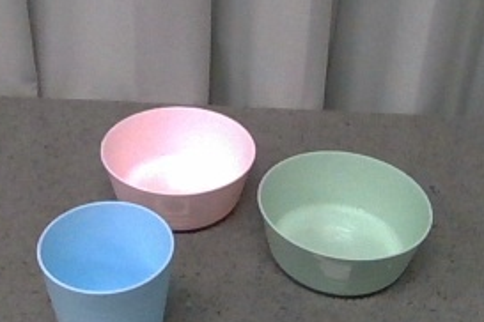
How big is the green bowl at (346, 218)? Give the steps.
Physical span ≈ 11.6 cm
Opposite edges: (265, 222), (431, 222)
Span in the image = 431 - 265 = 166 px
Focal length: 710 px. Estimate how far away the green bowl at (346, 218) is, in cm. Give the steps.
Depth = focal length · physical span / span in the image = 710 · 11.6 / 166 = 49.6 cm
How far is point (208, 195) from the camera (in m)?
0.51
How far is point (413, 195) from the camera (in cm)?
50.7
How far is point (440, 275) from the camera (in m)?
0.50
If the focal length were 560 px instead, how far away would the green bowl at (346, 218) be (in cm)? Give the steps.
Depth = focal length · physical span / span in the image = 560 · 11.6 / 166 = 39.1 cm
